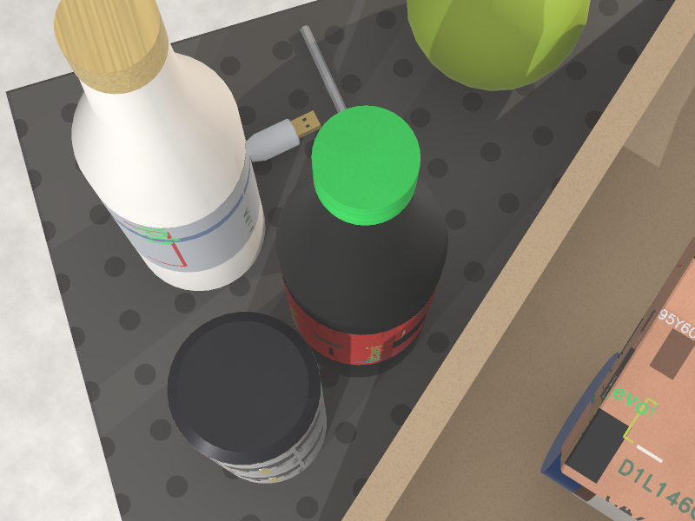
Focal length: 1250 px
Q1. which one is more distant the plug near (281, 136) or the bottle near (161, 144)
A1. the plug

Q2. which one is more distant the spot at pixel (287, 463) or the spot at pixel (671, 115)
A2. the spot at pixel (671, 115)

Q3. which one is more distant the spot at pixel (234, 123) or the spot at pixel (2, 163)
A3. the spot at pixel (2, 163)

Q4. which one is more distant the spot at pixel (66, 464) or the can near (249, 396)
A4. the spot at pixel (66, 464)

